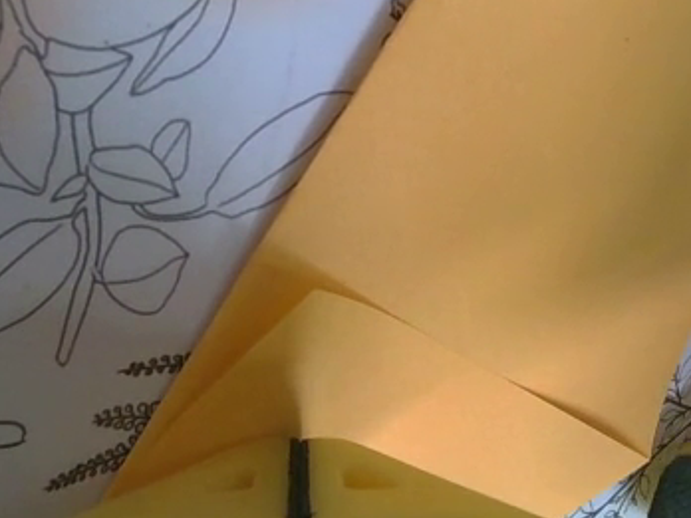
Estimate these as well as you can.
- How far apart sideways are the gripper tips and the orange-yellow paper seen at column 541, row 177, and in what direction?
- Right by 3.3cm
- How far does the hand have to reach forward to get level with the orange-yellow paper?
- 2.6cm
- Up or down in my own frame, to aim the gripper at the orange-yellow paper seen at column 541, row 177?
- Up
